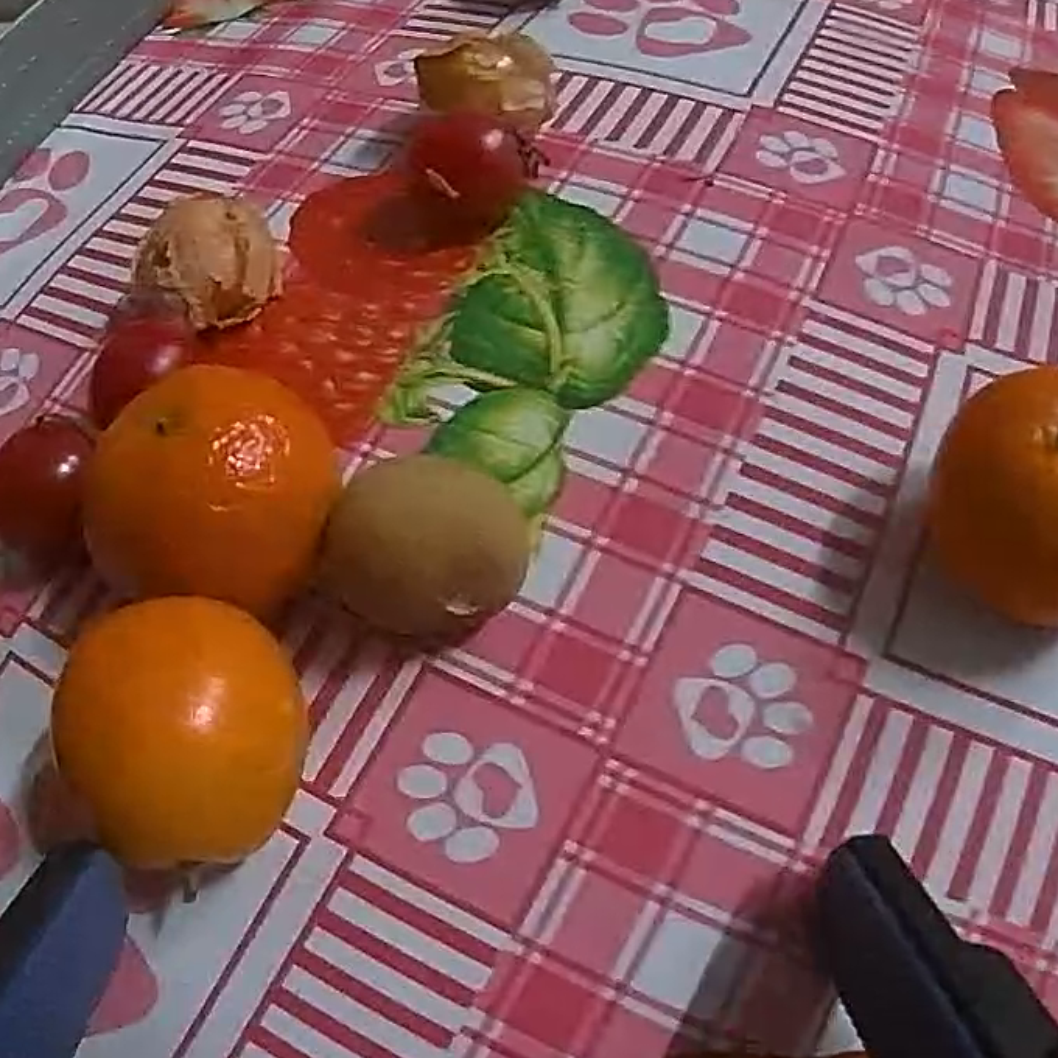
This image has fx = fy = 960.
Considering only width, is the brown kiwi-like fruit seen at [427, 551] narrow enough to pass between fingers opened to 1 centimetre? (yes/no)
no
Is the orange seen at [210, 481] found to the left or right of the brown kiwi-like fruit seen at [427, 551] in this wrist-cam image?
left
